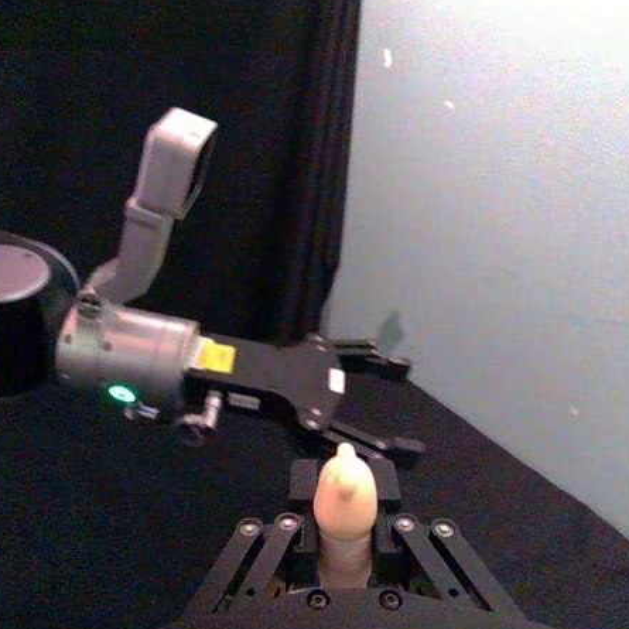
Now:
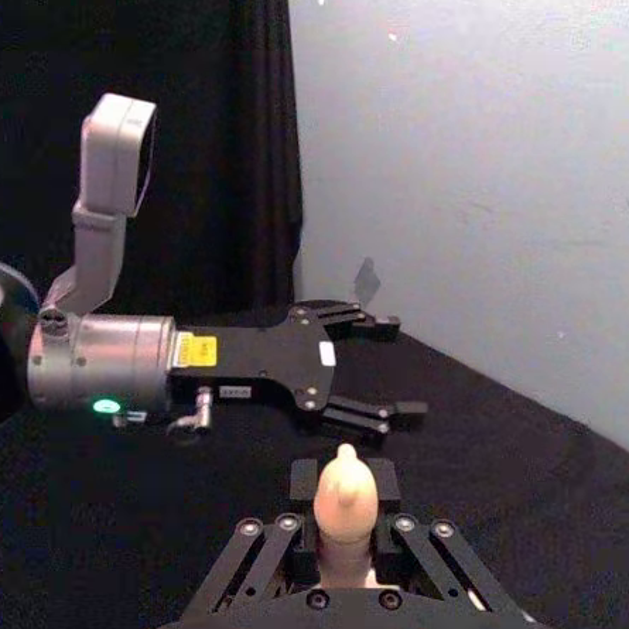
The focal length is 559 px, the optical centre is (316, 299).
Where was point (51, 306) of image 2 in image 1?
[90, 290]
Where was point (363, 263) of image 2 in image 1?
[391, 315]
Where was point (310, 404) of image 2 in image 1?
[312, 424]
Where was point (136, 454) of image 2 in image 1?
[140, 455]
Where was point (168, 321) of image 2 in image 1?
[193, 325]
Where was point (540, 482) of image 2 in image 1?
[530, 551]
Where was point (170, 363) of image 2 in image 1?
[188, 364]
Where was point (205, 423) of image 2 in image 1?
[211, 424]
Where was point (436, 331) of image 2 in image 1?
[450, 391]
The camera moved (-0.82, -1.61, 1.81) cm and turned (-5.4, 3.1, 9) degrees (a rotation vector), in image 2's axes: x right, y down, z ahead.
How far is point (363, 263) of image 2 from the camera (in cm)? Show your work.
In image 1: (391, 315)
Lens distortion: small
Corrected for the turn = (391, 315) rotated by (5.4, -3.1, -9) degrees = (358, 253)
Parallax in y = 253 − 263 = -10 px
Pixels from centre = 253 − 299 = -46 px
Depth = (focal length × move down − pixels from centre × move ahead) ÷ parallax = (559 × (-1.61) − (-46) × 1.81) ÷ (-10) = (-899.99 − (-83.26)) ÷ (-10) = -816.73 ÷ (-10) = 81.7 cm
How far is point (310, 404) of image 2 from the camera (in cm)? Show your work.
In image 1: (312, 424)
Lens distortion: small
Corrected for the turn = (312, 424) rotated by (5.4, -3.1, -9) degrees = (297, 371)
Parallax in y = 371 − 404 = -33 px
Pixels from centre = 371 − 299 = 72 px
Depth = (focal length × move down − pixels from centre × move ahead) ÷ parallax = (559 × (-1.61) − 72 × 1.81) ÷ (-33) = (-899.99 − 130.32) ÷ (-33) = -1030.31 ÷ (-33) = 31.2 cm
